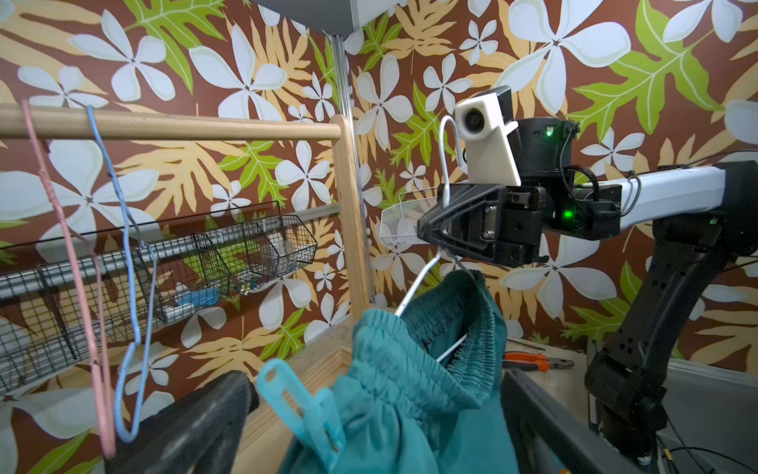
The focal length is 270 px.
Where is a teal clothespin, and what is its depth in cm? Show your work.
Position in the image: (317, 428)
Edge pixels: (287, 426), (329, 390)
Size in the image = sqrt((329 - 287)^2 + (426 - 390)^2) = 55 px
Physical size: about 2.4 cm
Depth = focal length * physical size / size in the image = 270 * 2.4 / 55 = 11.8 cm
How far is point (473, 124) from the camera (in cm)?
23.9
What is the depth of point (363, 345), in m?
0.149
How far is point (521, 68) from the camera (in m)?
0.650
